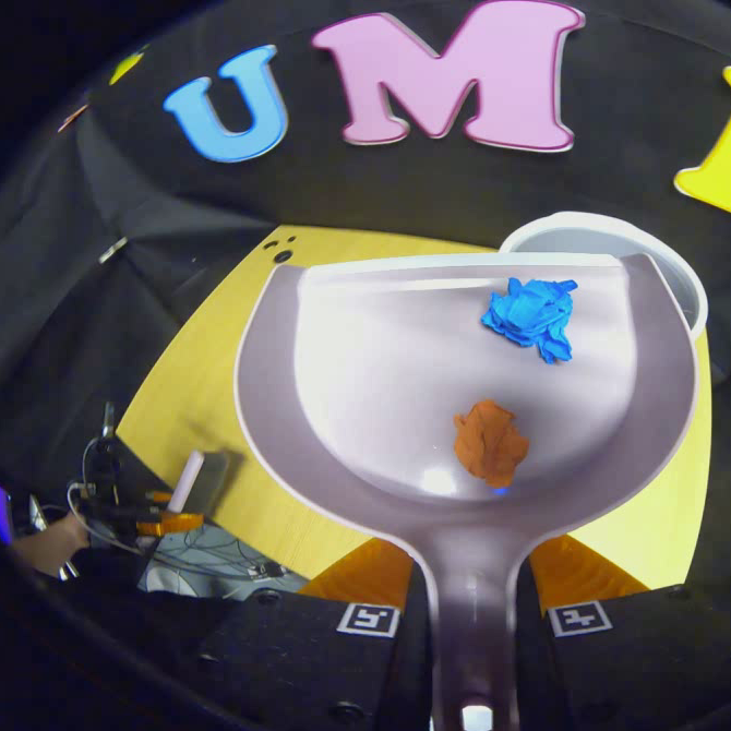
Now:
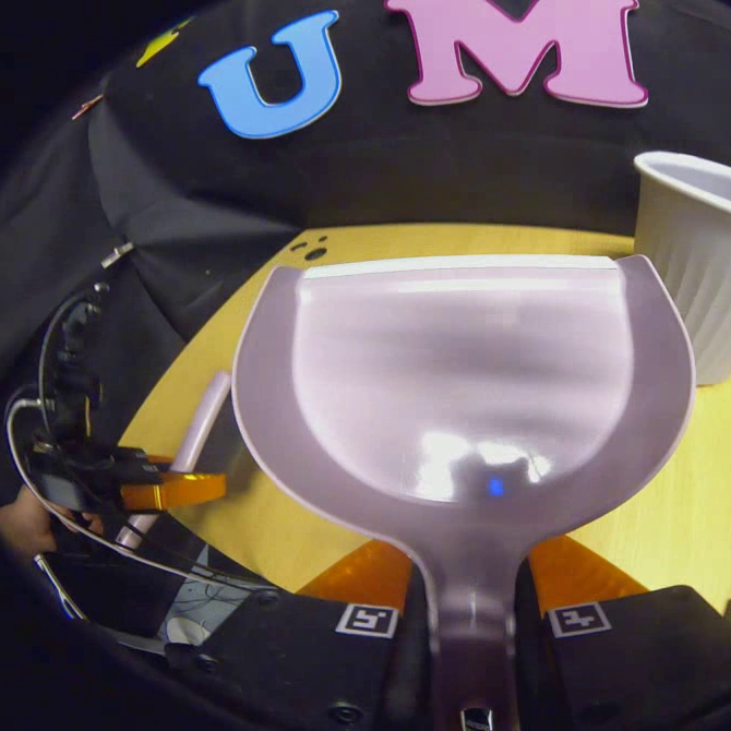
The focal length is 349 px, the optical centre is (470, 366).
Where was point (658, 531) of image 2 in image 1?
hidden
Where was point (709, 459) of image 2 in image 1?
hidden
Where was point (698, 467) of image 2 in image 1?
hidden
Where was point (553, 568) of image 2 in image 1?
on the gripper
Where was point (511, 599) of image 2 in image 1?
on the gripper
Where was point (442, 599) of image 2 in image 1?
on the gripper
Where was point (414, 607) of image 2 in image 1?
on the gripper
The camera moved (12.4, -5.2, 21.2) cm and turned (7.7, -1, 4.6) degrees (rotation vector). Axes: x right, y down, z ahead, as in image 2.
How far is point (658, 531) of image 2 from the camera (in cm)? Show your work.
Match in image 1: hidden, so can't triangulate
Depth by eye ≈ 23.3 cm
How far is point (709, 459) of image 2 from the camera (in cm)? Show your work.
Match in image 1: hidden, so can't triangulate
Depth by eye ≈ 26.9 cm
